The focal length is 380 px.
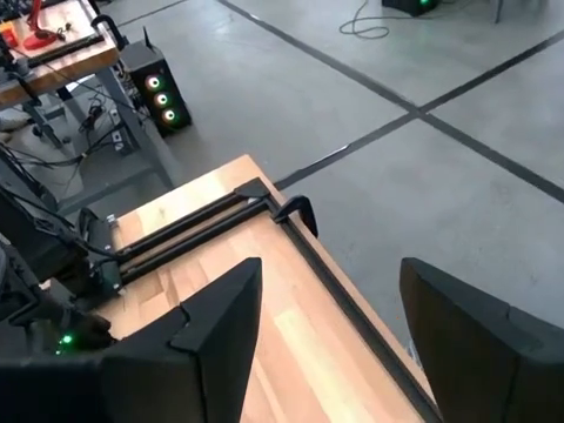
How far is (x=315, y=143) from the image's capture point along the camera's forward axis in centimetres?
226.1

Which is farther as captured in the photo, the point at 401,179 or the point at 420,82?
the point at 420,82

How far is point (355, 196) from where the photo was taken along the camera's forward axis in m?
1.909

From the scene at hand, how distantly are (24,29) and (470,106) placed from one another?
2.429 m

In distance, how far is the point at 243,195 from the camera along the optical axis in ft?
2.550

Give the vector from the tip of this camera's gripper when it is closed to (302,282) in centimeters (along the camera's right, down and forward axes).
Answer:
(1.9, 10.0, 52.6)

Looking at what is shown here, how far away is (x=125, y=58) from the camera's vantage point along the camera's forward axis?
8.111 feet

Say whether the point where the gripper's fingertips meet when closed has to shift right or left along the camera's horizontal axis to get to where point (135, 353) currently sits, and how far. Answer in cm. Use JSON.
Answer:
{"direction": "left", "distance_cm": 3.8}

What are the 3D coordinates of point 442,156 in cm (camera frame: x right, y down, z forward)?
(84.5, -28.7, 196.1)

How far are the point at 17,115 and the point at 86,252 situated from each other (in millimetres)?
2998

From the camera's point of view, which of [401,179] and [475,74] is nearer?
[401,179]

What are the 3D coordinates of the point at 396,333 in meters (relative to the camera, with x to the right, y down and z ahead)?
(0.426, 0.451, 1.395)

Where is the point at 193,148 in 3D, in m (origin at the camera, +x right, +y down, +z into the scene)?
(-0.572, -0.408, 2.500)

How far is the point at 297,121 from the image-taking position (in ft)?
8.071

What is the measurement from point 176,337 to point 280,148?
2.279 metres

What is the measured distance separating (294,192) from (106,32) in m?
1.149

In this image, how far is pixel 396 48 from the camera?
282.7 centimetres

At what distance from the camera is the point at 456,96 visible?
2278 millimetres

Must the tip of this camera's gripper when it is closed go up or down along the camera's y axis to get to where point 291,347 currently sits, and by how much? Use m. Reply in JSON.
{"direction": "down", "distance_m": 0.183}

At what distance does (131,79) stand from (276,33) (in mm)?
1621

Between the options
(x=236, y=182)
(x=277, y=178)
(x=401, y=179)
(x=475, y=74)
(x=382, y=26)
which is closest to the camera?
(x=236, y=182)

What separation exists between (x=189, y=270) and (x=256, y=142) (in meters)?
1.770

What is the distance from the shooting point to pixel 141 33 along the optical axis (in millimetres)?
4231

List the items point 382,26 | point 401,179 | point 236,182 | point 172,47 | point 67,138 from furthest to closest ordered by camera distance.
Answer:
point 172,47 → point 382,26 → point 67,138 → point 401,179 → point 236,182

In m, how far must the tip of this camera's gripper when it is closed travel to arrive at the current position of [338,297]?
0.506

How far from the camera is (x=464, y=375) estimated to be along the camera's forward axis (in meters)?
0.072
